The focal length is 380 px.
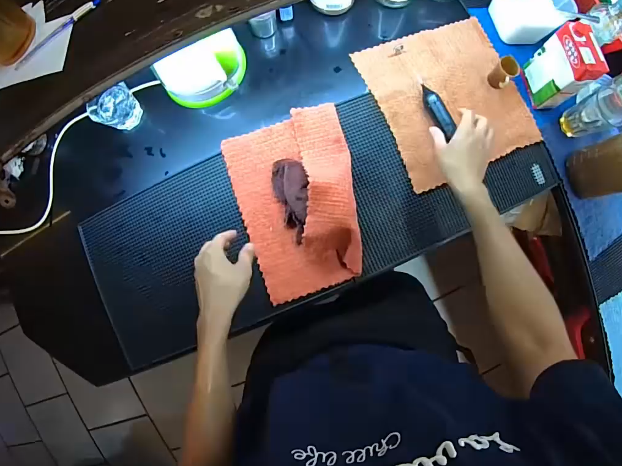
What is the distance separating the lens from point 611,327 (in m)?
0.619

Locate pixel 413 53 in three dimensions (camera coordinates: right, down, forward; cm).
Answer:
(19.1, -33.7, 63.3)

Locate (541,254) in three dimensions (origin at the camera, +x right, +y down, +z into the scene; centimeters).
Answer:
(70.9, 7.0, 100.3)

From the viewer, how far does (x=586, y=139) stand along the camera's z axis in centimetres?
63.7

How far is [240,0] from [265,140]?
1.081 ft

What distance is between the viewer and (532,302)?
380 mm

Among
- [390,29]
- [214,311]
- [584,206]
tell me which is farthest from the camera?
[390,29]

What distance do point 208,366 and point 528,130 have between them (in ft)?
2.237

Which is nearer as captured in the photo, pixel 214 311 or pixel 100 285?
pixel 214 311

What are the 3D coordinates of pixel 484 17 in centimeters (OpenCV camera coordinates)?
(36.6, -45.8, 64.1)

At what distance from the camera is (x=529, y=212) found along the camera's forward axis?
0.834m

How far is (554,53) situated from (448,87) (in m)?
0.219

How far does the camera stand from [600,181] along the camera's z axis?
20.98 inches

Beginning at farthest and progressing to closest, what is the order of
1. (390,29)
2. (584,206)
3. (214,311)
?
(390,29) > (584,206) > (214,311)

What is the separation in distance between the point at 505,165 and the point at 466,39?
0.272 m

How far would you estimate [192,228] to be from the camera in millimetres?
636

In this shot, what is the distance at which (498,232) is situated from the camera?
17.42 inches

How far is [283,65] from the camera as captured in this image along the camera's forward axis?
2.149 feet

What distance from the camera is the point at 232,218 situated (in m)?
0.635

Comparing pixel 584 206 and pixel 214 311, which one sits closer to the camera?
pixel 214 311

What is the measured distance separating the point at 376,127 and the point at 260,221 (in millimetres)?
261

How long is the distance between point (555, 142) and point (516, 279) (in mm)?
420

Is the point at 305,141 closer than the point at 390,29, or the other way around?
the point at 305,141
